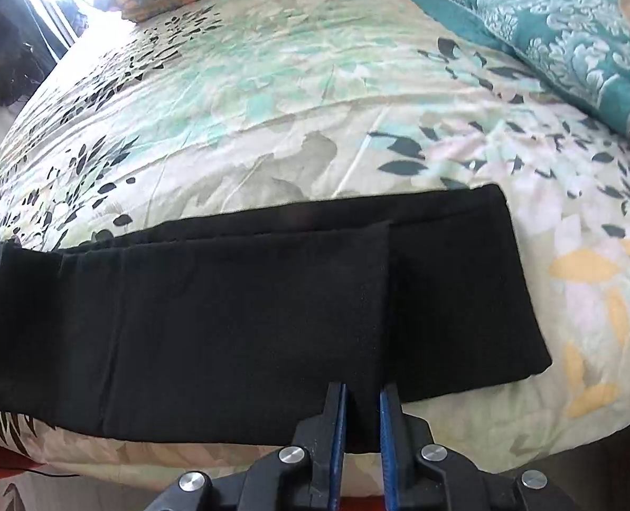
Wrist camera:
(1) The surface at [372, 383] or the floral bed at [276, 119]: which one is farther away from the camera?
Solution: The floral bed at [276, 119]
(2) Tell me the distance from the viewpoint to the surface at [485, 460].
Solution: 14.6 cm
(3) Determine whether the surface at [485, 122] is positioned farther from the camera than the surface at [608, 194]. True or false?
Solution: True
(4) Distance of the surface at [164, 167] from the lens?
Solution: 31.0 cm
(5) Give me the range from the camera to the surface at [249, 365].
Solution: 15.9 cm
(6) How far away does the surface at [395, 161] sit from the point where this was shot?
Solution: 24.1 cm
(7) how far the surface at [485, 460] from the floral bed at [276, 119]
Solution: 33.1 cm
